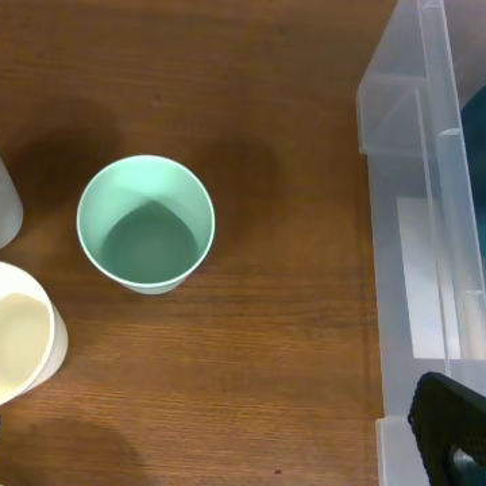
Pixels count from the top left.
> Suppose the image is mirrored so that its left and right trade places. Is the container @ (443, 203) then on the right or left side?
Left
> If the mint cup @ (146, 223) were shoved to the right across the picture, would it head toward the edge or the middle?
The middle
